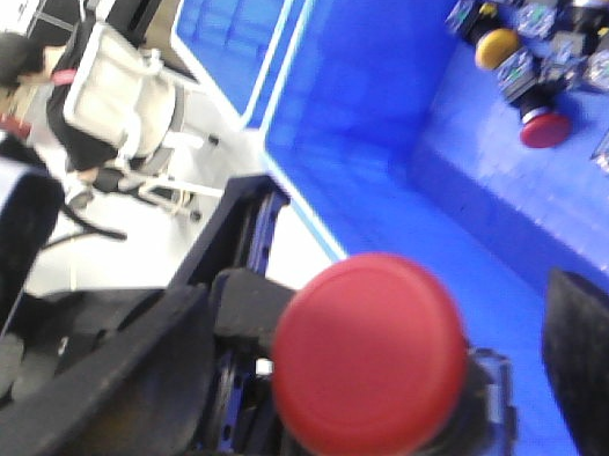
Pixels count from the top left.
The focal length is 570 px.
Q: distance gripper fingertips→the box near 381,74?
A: That's about 421 mm.
